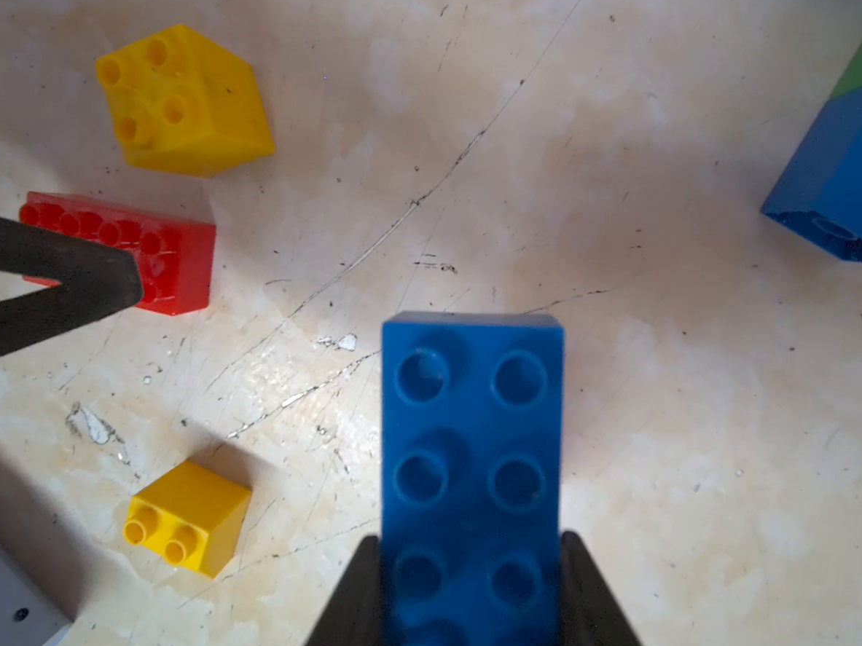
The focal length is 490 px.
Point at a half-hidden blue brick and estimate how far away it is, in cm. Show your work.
Pixel: (471, 370)
Edges: (382, 508), (557, 511)
Apparent span = sqrt((557 - 382)^2 + (511 - 508)^2) = 175 px
Physical span ≈ 3.0 cm
Distance from the camera = focal length * physical span / apparent span = 490 * 3.0 / 175 = 8.4 cm
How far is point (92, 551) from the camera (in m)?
0.213
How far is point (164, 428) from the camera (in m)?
0.203
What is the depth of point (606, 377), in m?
0.177
